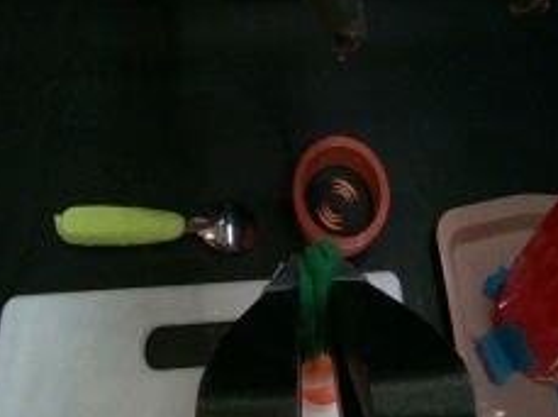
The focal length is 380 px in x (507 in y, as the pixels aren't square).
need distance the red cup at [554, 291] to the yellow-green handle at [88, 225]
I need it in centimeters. About 28.9 cm.
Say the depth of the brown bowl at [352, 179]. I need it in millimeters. About 289 mm.
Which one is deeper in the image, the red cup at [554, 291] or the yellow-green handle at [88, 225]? The yellow-green handle.
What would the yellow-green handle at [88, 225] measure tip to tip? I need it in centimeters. About 8.8 cm.
